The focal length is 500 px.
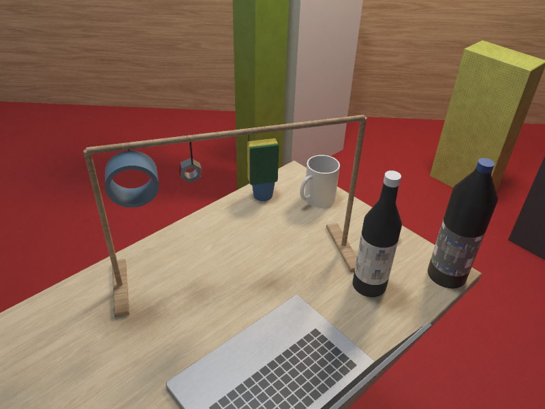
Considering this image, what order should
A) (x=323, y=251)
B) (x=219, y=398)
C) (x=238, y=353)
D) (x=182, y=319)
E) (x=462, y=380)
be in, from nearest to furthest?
(x=219, y=398) → (x=238, y=353) → (x=182, y=319) → (x=323, y=251) → (x=462, y=380)

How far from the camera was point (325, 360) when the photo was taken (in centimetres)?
95.4

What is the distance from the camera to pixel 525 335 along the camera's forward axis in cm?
214.2

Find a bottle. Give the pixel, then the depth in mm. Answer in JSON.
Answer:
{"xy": [464, 227], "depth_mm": 1012}

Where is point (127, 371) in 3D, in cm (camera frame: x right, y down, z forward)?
(-27.2, 31.4, 93.9)

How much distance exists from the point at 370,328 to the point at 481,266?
65.03 inches

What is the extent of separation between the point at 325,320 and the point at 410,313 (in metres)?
0.186

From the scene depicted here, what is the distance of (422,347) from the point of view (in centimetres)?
208.1

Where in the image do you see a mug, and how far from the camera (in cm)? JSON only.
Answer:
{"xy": [320, 182], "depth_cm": 128.0}

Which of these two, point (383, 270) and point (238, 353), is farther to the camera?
point (383, 270)

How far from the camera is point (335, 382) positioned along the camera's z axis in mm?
918

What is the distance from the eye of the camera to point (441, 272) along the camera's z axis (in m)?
1.105

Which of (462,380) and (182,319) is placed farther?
(462,380)

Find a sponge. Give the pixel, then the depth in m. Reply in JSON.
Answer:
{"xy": [262, 161], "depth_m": 0.957}

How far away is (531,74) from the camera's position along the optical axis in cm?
238.1

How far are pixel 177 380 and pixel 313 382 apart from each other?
24.8 cm

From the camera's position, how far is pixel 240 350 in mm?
969

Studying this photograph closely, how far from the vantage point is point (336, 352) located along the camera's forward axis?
0.969 m

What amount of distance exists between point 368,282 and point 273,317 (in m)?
0.218

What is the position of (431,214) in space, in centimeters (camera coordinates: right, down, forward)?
(87.8, 5.5, 276.1)
